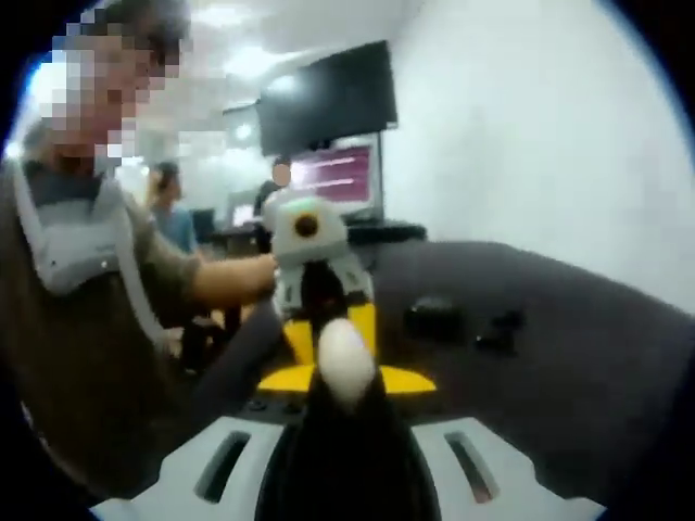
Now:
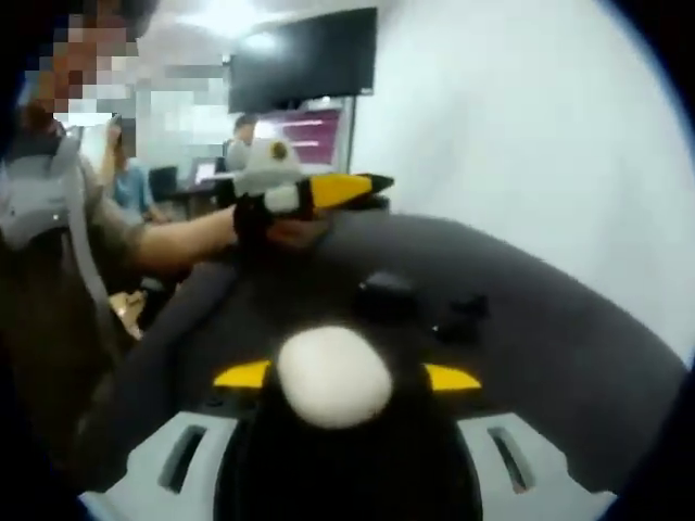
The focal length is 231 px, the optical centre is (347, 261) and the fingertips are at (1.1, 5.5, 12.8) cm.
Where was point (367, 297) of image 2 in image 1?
[414, 319]
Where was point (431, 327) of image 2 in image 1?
[473, 341]
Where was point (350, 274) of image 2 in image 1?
[399, 299]
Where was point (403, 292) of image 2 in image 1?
[448, 311]
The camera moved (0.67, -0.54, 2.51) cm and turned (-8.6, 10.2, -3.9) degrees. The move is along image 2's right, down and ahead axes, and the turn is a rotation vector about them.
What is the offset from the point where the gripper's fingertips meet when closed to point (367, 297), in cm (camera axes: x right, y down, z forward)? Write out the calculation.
In image 1: (414, 319)
Lens distortion: too large to triangulate
Depth by eye ≈ 19.2 cm
Right of the camera = (x - centre x) × depth / focal length = (367 - 347) × 19.2 / 231 = 1.7 cm
Down from the camera = (y - centre y) × depth / focal length = (297 - 261) × 19.2 / 231 = 3.0 cm
Offset = (right, down, depth) - fingertips = (1.7, 3.0, 19.2) - (1.1, 5.5, 12.8) = (0.6, -2.5, 6.4) cm
If I closed now, would that point be between the fingertips? no
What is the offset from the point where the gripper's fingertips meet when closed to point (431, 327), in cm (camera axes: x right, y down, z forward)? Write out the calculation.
In image 1: (473, 341)
Lens distortion: too large to triangulate
Depth by eye ≈ 17.2 cm
Right of the camera ≈ 6.8 cm
Down from the camera ≈ 5.3 cm
Offset = (right, down, depth) - fingertips = (6.8, 5.3, 17.2) - (1.1, 5.5, 12.8) = (5.7, -0.2, 4.4) cm
If I closed now, would that point be between the fingertips? no
